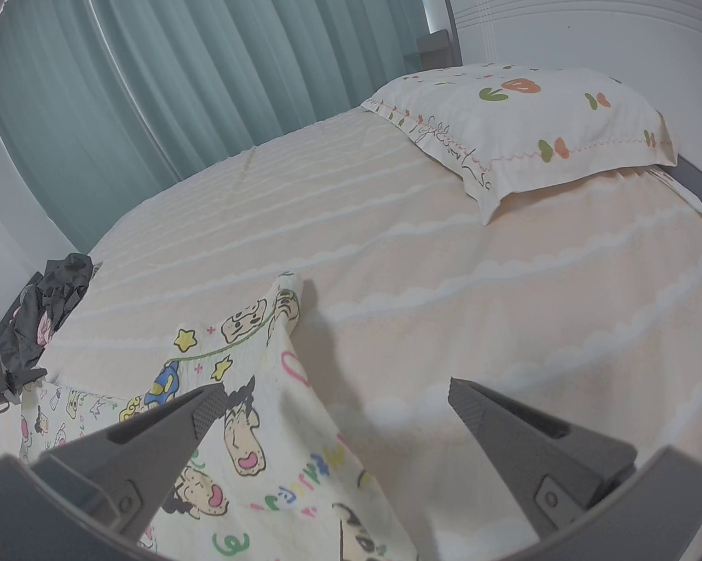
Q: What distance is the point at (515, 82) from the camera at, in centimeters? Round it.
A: 20cm
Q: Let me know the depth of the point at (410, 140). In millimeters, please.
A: 388mm
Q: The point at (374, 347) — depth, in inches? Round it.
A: 6in
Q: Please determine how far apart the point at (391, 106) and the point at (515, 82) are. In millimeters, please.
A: 401mm
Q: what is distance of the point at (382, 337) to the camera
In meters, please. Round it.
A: 0.16m
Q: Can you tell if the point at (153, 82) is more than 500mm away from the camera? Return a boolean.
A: true
